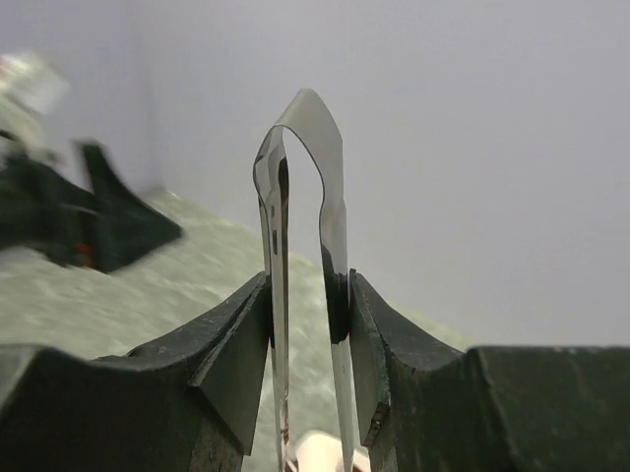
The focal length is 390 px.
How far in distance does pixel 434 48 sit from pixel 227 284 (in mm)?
442

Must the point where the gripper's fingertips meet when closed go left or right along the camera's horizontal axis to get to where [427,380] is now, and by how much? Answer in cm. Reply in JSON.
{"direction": "right", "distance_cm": 1.7}

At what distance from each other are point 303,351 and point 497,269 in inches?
11.16

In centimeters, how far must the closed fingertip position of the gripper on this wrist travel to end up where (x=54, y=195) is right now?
23.6

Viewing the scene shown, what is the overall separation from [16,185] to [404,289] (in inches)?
19.65

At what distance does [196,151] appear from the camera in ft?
2.42

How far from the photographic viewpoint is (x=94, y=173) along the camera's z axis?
284mm

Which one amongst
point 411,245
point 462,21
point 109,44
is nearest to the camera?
point 462,21

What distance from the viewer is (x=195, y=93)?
2.215ft

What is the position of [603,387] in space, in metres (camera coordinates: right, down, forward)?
(0.023, 0.013, 0.032)

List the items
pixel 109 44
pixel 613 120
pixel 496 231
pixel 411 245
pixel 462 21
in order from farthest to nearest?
pixel 109 44 → pixel 411 245 → pixel 496 231 → pixel 462 21 → pixel 613 120

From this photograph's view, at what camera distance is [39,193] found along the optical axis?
278 mm

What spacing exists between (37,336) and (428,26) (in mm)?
622

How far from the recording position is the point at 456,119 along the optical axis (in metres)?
0.46

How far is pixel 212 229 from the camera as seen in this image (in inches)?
28.84

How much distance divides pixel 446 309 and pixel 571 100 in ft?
1.06

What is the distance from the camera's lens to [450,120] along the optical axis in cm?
46.2

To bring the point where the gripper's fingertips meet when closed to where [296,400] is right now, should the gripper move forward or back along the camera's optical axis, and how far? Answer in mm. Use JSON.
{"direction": "forward", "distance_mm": 320}

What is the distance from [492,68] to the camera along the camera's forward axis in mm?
412

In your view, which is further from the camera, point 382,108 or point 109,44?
point 109,44

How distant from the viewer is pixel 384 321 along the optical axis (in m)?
0.10

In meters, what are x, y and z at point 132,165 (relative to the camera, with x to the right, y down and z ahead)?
(-0.386, -0.139, 0.782)

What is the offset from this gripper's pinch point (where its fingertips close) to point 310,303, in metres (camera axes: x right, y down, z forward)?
(-0.013, 0.090, 0.453)

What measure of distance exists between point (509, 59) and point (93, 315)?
616 millimetres

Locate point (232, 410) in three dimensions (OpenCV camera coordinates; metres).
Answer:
(-0.021, 0.041, 0.089)

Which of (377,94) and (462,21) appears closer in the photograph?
(462,21)
